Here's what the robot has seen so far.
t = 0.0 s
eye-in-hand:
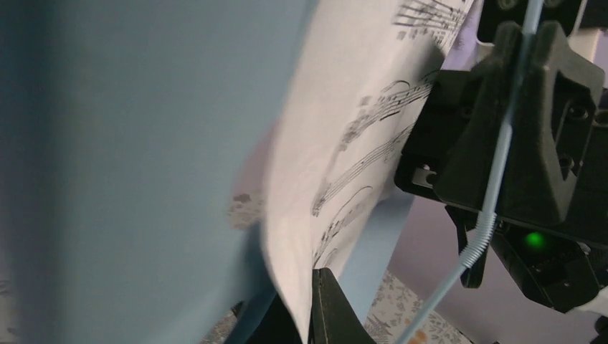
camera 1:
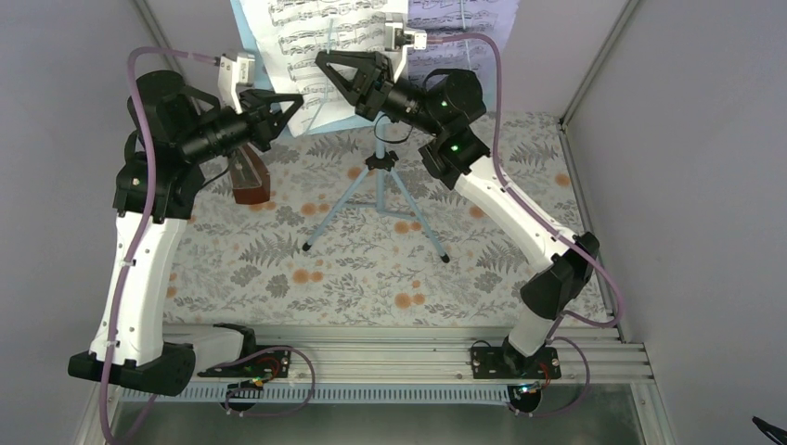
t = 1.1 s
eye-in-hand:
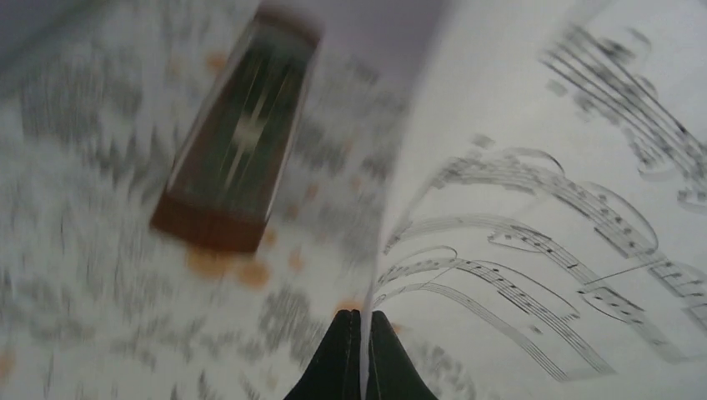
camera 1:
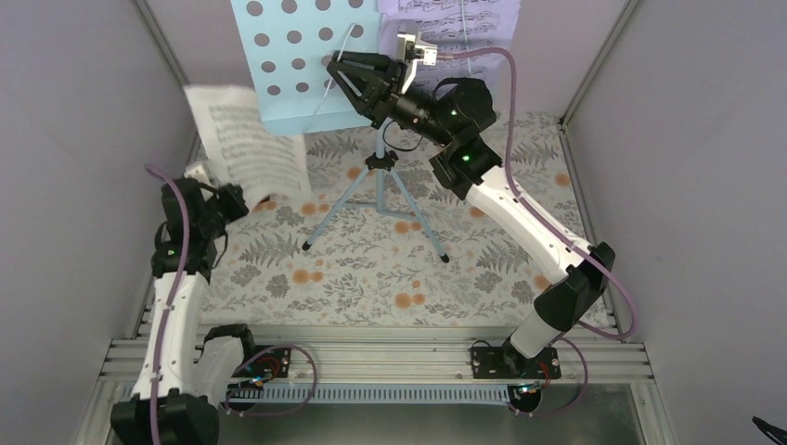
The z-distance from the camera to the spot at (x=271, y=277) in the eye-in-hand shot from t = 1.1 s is 334mm.
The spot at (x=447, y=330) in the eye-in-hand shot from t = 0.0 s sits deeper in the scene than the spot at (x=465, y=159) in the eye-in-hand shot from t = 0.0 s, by 650mm.
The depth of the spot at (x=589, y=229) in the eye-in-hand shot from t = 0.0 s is 122mm.
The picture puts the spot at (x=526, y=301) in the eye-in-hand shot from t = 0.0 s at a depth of 727mm.
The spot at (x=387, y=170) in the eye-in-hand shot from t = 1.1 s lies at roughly 480mm from the camera.
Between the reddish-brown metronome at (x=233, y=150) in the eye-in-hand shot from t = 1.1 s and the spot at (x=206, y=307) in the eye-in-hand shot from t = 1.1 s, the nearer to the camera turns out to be the reddish-brown metronome at (x=233, y=150) in the eye-in-hand shot from t = 1.1 s.
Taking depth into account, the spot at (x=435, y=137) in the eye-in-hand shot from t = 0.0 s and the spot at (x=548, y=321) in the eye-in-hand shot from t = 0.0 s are 821mm apart.
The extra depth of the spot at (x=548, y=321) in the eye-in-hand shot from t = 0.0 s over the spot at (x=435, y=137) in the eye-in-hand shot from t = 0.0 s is 547mm.
